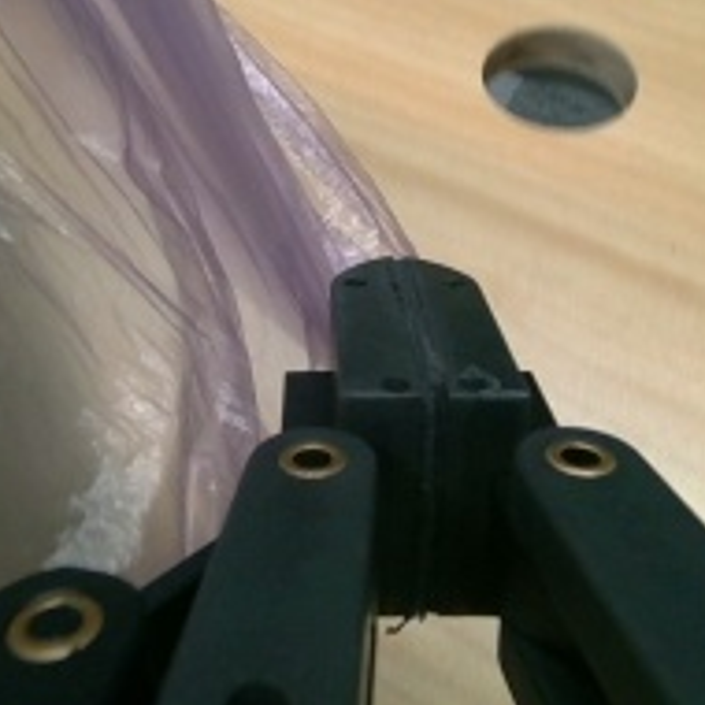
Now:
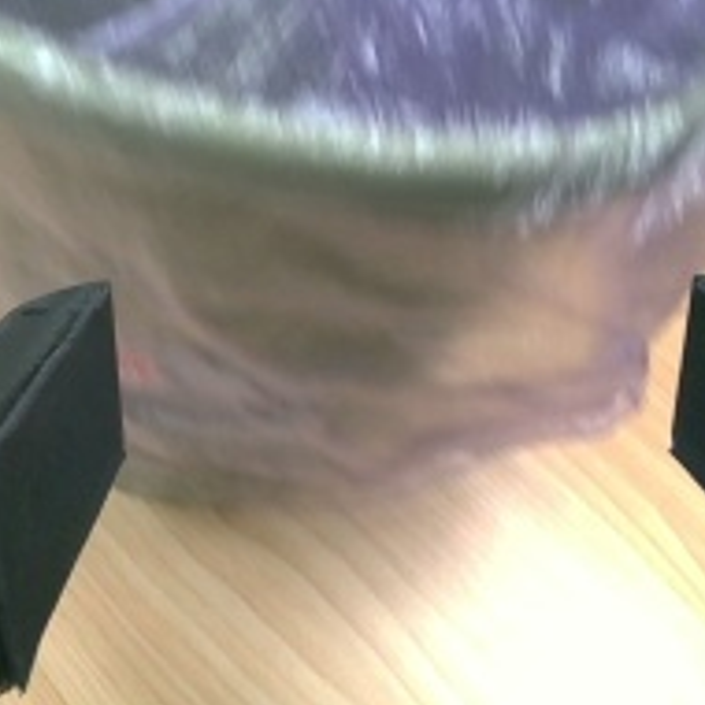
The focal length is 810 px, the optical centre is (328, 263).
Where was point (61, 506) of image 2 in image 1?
on the gripper
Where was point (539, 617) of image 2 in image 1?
out of view
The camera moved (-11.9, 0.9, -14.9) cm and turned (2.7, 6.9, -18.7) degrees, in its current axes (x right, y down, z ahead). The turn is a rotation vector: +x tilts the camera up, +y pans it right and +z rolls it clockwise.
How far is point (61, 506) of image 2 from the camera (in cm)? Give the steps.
Match in image 1: it moves with the camera, so can't triangulate
Estimated depth ≈ 8.1 cm
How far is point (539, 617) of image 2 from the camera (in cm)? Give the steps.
Match in image 1: out of view, so can't triangulate
Estimated depth ≈ 27.8 cm
